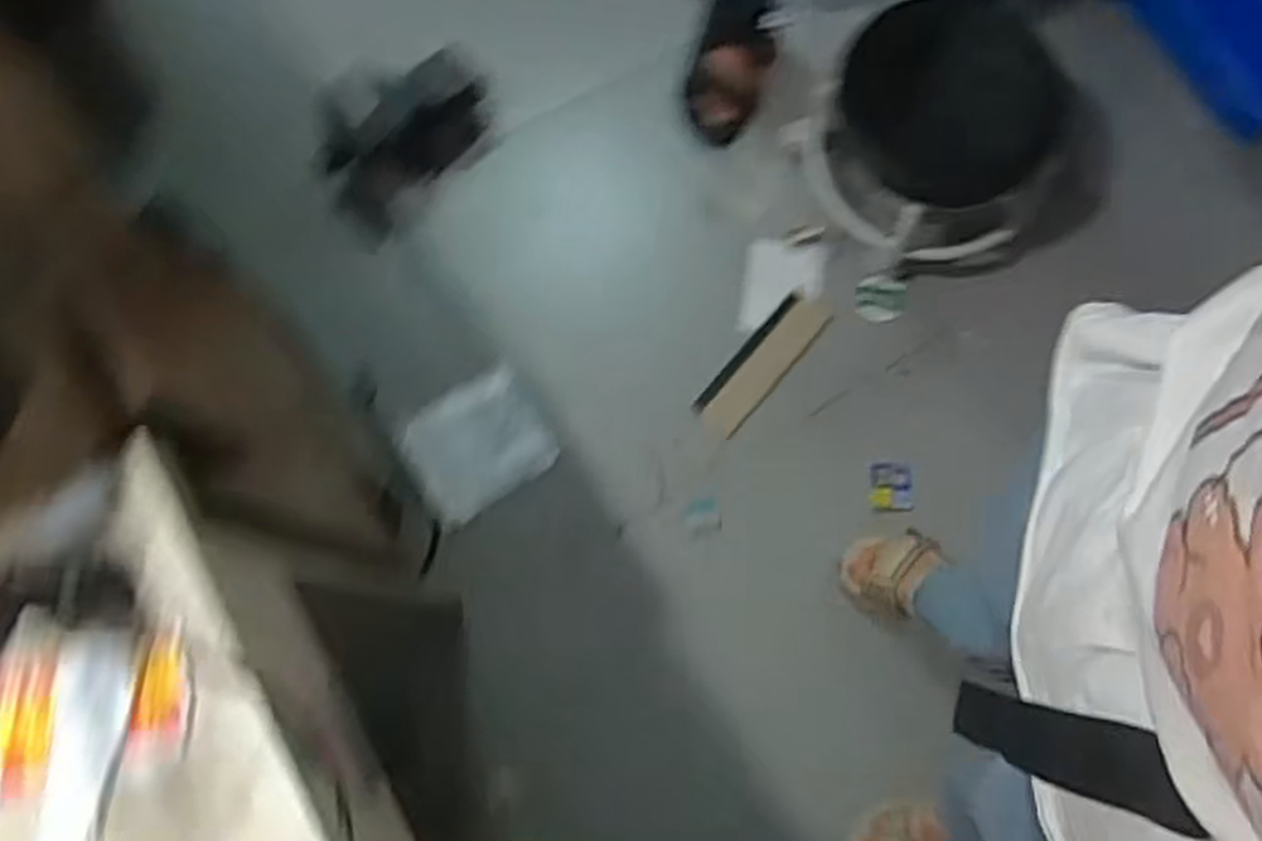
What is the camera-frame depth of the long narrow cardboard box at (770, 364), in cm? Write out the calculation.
Opposite edges: (818, 299), (706, 429)
Physical size parallel to the image plane: about 23.5 cm
Size in pixels = sqrt((818 - 706)^2 + (429 - 299)^2) = 172 px
Focal length: about 990 px
Depth = focal length * physical size / size in pixels = 990 * 23.5 / 172 = 135.3 cm
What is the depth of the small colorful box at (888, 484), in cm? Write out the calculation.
Opposite edges: (891, 461), (891, 512)
Physical size parallel to the image plane: about 6.8 cm
Size in pixels = 512 - 461 = 51 px
Depth = focal length * physical size / size in pixels = 990 * 6.8 / 51 = 132.0 cm
